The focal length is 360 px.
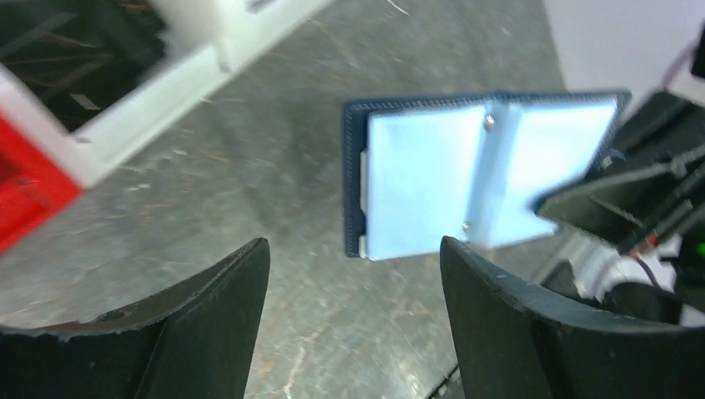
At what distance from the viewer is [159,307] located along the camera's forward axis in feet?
0.270

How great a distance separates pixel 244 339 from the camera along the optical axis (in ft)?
0.378

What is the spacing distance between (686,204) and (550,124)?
0.120m

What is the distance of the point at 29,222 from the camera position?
167mm

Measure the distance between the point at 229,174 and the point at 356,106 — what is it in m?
0.129

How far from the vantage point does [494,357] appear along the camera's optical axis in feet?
0.284

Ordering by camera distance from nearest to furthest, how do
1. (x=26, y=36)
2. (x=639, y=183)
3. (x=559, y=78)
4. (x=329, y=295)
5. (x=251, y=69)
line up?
1. (x=26, y=36)
2. (x=639, y=183)
3. (x=251, y=69)
4. (x=329, y=295)
5. (x=559, y=78)

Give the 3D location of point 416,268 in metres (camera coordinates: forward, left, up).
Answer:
(0.361, -0.058, -0.068)

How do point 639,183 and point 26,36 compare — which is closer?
point 26,36

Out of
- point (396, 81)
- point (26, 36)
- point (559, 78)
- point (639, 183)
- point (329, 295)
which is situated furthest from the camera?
point (559, 78)

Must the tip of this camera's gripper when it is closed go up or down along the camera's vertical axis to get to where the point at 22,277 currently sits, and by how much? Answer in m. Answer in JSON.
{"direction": "down", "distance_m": 0.022}

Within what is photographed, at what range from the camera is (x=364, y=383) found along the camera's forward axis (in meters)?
0.315

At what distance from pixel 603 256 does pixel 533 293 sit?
0.685 metres

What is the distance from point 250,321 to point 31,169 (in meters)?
0.123

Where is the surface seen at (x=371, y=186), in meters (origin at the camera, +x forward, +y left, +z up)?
(0.186, -0.007, 0.007)

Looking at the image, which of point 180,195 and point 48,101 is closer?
point 48,101

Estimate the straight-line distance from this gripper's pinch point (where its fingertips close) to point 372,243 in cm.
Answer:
6.0

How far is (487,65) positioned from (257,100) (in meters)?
0.326

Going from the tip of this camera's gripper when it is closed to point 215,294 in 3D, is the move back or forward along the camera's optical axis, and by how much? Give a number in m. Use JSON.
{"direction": "back", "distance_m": 0.055}

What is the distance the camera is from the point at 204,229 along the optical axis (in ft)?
0.799

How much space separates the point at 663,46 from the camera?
52.6 centimetres

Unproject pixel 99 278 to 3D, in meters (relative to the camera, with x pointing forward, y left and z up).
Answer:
(0.207, 0.151, -0.045)

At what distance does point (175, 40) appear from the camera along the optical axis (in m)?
0.231

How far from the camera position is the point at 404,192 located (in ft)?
0.636

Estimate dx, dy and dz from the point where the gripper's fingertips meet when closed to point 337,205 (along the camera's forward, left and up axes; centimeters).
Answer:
(16.1, 1.6, 1.4)

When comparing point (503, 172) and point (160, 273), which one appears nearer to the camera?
point (503, 172)

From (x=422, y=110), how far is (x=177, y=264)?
0.596ft
